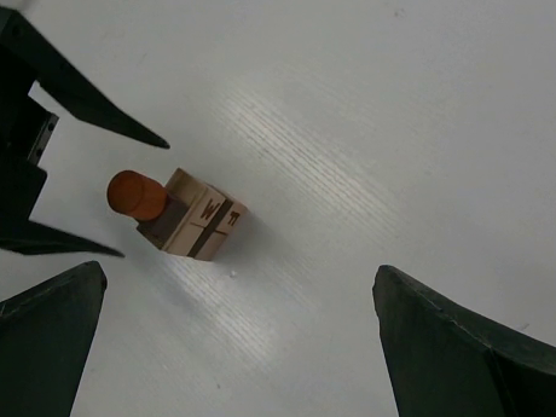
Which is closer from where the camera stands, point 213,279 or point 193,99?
point 213,279

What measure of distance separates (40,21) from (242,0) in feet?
0.890

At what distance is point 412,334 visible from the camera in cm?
11.4

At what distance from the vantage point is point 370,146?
412 millimetres

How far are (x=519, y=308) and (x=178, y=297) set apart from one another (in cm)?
28.6

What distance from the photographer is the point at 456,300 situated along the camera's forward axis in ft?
1.214

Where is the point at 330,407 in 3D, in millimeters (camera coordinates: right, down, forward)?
(42, 162, 384)

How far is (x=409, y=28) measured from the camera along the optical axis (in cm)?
42.0

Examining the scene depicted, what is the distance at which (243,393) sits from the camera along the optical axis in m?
0.408

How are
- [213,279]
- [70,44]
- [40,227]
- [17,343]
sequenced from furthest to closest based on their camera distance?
[70,44] > [213,279] > [40,227] > [17,343]

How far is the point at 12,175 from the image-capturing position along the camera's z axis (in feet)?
0.906

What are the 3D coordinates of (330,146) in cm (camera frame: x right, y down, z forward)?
(4.6, -5.4, 42.3)

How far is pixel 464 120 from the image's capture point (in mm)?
392

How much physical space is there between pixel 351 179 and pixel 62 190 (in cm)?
31.6

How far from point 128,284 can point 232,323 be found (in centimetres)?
11.8

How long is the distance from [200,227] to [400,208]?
0.165m

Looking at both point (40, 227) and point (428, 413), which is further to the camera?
point (40, 227)

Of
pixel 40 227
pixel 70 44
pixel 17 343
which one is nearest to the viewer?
pixel 17 343

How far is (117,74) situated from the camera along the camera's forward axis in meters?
0.514

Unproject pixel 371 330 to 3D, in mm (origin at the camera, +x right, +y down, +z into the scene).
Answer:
(75, 98, 385)

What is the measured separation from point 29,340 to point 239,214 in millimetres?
334

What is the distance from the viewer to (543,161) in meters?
0.369

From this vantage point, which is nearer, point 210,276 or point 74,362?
point 74,362
